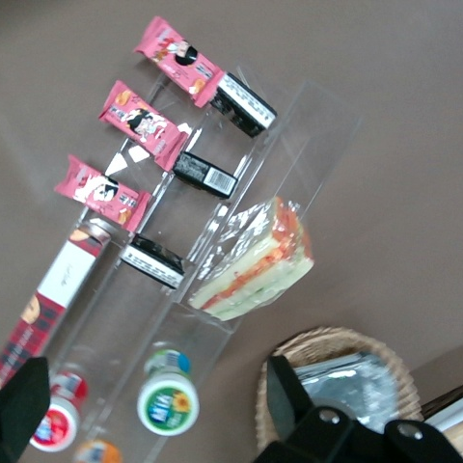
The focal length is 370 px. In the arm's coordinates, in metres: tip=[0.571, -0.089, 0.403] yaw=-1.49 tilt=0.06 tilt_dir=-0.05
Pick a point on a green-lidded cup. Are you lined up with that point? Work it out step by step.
Green-lidded cup: pixel (168, 401)
Going straight down, the gripper lands at: (176, 260)
Gap right in the picture ~ -0.008 m
Gap up in the picture ~ -0.117 m
Picture right, in the arm's axes = (cos(yaw), sin(yaw)) = (cos(-1.49), sin(-1.49)) = (0.081, -0.997)
Picture up, in the arm's axes = (-sin(yaw), cos(yaw)) = (0.997, 0.081)
Move = gap right * picture right + gap up * picture up = -0.008 * (0.081, -0.997) + (-0.117) * (0.997, 0.081) = (-0.117, -0.002) m
Goal = tip + move = (0.571, -0.089) + (-0.117, -0.002) = (0.454, -0.091) m
Length of the move = sqrt((-0.117)**2 + (-0.002)**2) = 0.117 m
Lined up (within 0.02 m)? 0.117 >= 0.02, so no
